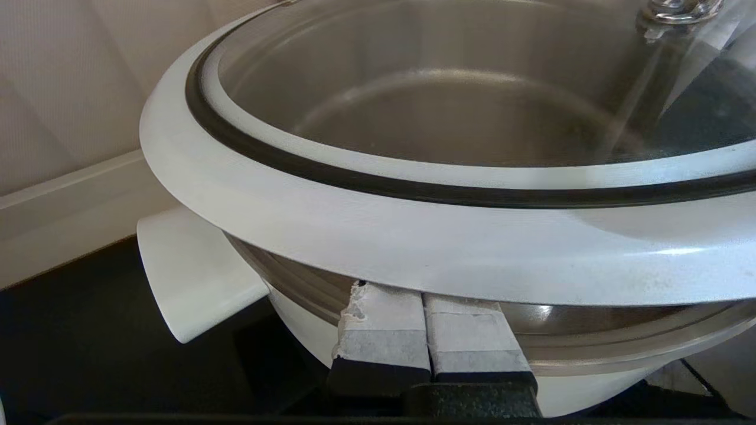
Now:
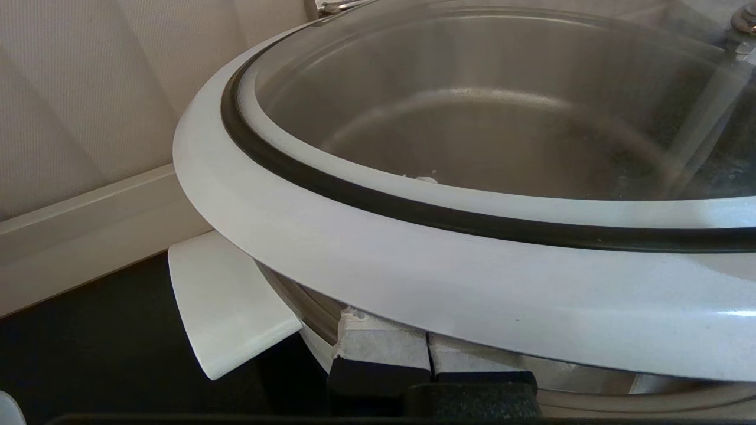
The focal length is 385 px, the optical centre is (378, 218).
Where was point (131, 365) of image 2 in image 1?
[108, 341]
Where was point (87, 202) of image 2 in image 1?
[59, 187]
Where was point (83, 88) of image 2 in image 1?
[49, 71]
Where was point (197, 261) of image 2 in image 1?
[167, 234]
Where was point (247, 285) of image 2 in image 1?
[215, 255]
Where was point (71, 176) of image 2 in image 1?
[41, 161]
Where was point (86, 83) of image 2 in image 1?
[52, 66]
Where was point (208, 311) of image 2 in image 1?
[179, 279]
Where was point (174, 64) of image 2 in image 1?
[143, 48]
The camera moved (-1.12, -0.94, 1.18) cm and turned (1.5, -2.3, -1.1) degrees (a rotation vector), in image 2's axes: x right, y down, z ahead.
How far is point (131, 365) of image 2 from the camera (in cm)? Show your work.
In image 1: (108, 341)
Lens distortion: small
Without the rotation = (108, 341) rotated by (-1.5, 2.3, 1.1) degrees = (126, 344)
Parallax in y = 344 - 365 = -21 px
Pixels from centre = 344 - 218 = 126 px
Depth = (focal length * move down - pixels from centre * move ahead) / parallax = (385 * (-0.94) - 126 * 1.18) / (-21) = (-361.9 - 148.68) / (-21) = -510.58 / (-21) = 24.3 cm
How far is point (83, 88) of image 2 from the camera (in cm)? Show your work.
In image 1: (49, 71)
Lens distortion: small
Without the rotation = (49, 71) rotated by (-1.5, 2.3, 1.1) degrees = (80, 81)
Parallax in y = 81 - 88 = -7 px, too small to triangulate
Depth by eye ≈ 28.1 cm
